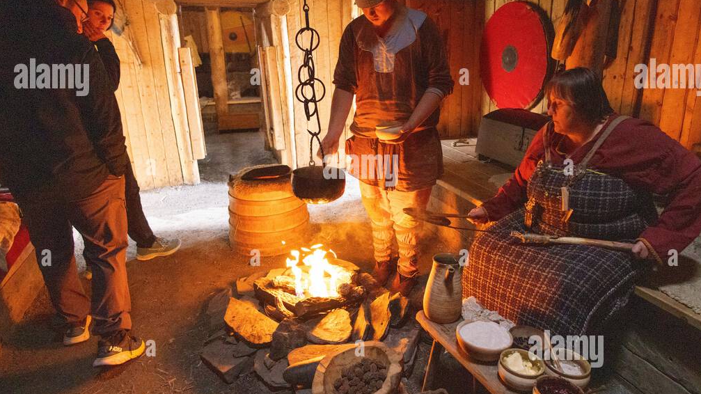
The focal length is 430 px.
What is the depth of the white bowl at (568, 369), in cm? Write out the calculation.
Edge pixels: (548, 355), (590, 377)
Actual size ≈ 23.2 cm
Apparent size = √((590 - 548)² + (377 - 355)²) = 47 px
Depth = focal length × actual size / apparent size = 430 × 23.2 / 47 = 212.3 cm
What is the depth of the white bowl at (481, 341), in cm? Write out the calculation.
Edge pixels: (456, 340), (513, 340)
Actual size ≈ 30.2 cm
Apparent size = 513 - 456 = 57 px
Depth = focal length × actual size / apparent size = 430 × 30.2 / 57 = 227.8 cm
